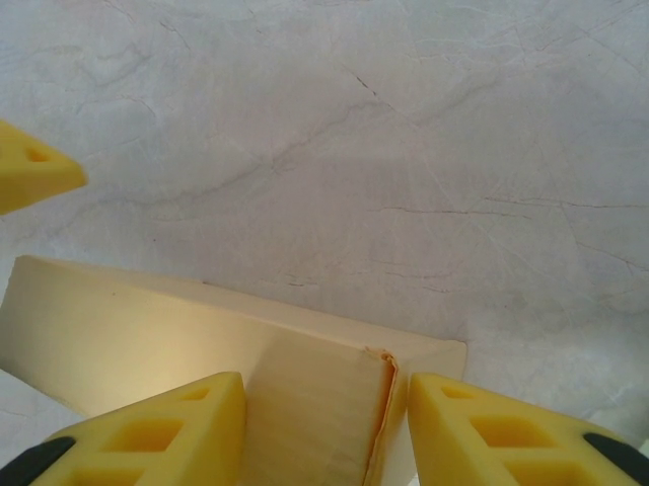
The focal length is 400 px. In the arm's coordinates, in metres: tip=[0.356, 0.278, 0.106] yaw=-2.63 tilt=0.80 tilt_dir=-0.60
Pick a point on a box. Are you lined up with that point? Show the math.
Box: at (132, 329)
Spot straight below the gripper: (326, 394)
Gap right in the image ≈ -0.060 m
Gap up in the image ≈ 0.016 m
Image right, in the arm's axes = (cos(yaw), sin(yaw)) = (cos(-2.63), sin(-2.63)) = (-0.872, -0.490)
Image up, in the arm's axes = (-sin(yaw), cos(yaw)) = (0.490, -0.872)
Move = gap right × image right + gap up × image up = -0.060 × (-0.872, -0.490) + 0.016 × (0.490, -0.872) = (0.060, 0.015) m
Target = tip + move = (0.356, 0.278) + (0.060, 0.015) = (0.416, 0.293) m
Length of the move = √(0.060² + 0.015²) = 0.062 m
Lined up (within 0.02 m)? 0.062 ≥ 0.02, so no
